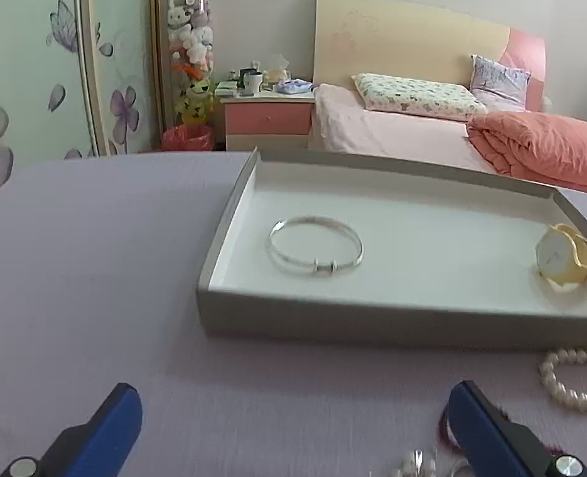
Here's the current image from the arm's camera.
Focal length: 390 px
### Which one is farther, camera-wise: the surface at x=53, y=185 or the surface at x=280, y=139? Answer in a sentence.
Checking the surface at x=53, y=185 against the surface at x=280, y=139, the farther from the camera turns out to be the surface at x=280, y=139.

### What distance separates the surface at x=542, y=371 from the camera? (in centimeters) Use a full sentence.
The distance between the camera and the surface at x=542, y=371 comes out to 18.8 cm.

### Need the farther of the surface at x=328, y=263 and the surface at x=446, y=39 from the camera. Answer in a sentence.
Between the surface at x=328, y=263 and the surface at x=446, y=39, the one lying at greater depth is the surface at x=446, y=39.

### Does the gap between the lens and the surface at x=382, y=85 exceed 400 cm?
no

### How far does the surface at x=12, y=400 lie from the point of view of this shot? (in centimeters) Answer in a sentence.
In camera coordinates, the surface at x=12, y=400 has a depth of 16.0 cm.

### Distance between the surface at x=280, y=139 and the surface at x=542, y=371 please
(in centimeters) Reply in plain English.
Straight-line distance, the surface at x=280, y=139 to the surface at x=542, y=371: 187.8 cm.

